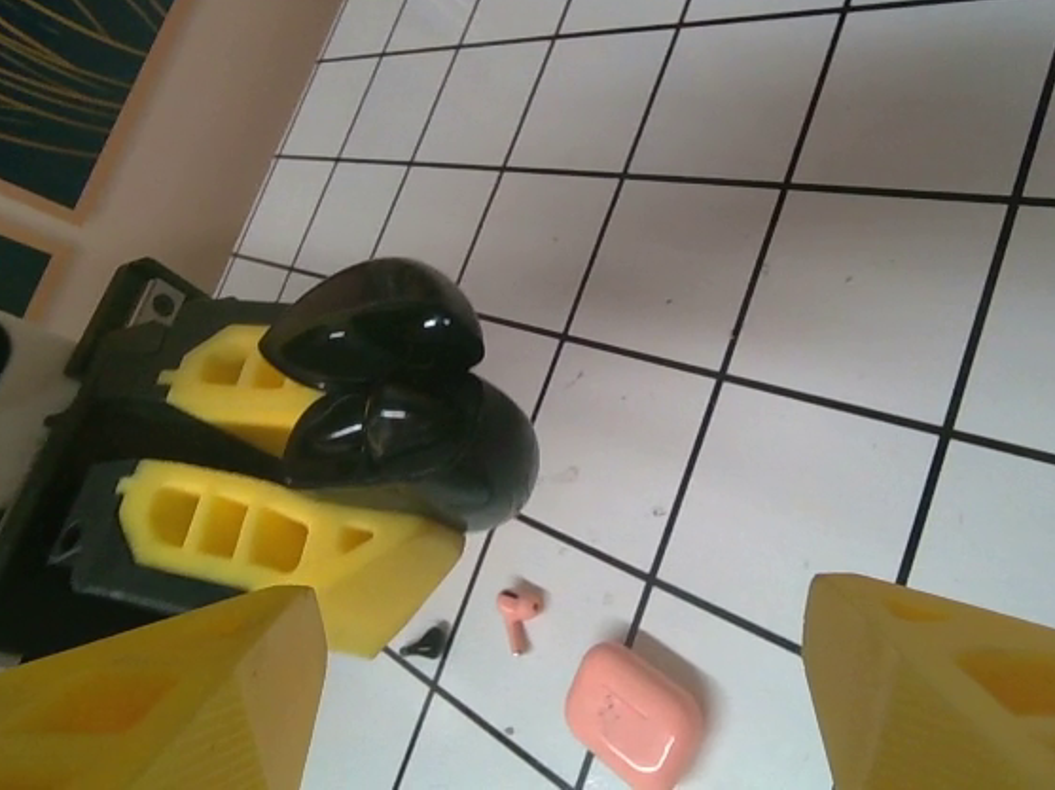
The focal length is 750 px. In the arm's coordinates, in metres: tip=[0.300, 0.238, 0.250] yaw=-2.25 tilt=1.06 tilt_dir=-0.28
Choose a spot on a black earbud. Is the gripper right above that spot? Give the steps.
Black earbud: pixel (427, 645)
Going straight down, the gripper lands at: (938, 680)
Error right in the picture ≈ -0.245 m
Error up in the picture ≈ 0.026 m
Picture right, in the arm's axes = (cos(yaw), sin(yaw)) = (cos(-2.25), sin(-2.25)) = (-0.628, -0.778)
Picture up, in the arm's axes = (-sin(yaw), cos(yaw)) = (0.778, -0.628)
Move = error right × picture right + error up × picture up = -0.245 × (-0.628, -0.778) + 0.026 × (0.778, -0.628) = (0.174, 0.174) m
New position = tip + move = (0.300, 0.238) + (0.174, 0.174) = (0.474, 0.412) m
Distance to move = √(0.174² + 0.174²) = 0.246 m
Lined up (within 0.02 m)? 0.246 ≥ 0.02, so no
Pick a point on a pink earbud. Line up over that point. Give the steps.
Pink earbud: pixel (516, 609)
Going straight down, the gripper lands at: (938, 680)
Error right in the picture ≈ -0.181 m
Error up in the picture ≈ 0.040 m
Picture right, in the arm's axes = (cos(yaw), sin(yaw)) = (cos(-2.25), sin(-2.25)) = (-0.628, -0.778)
Picture up, in the arm's axes = (-sin(yaw), cos(yaw)) = (0.778, -0.628)
Move = error right × picture right + error up × picture up = -0.181 × (-0.628, -0.778) + 0.040 × (0.778, -0.628) = (0.145, 0.116) m
New position = tip + move = (0.300, 0.238) + (0.145, 0.116) = (0.445, 0.354) m
Distance to move = √(0.145² + 0.116²) = 0.186 m
Lined up before moving (within 0.02 m)? 0.186 ≥ 0.02, so no
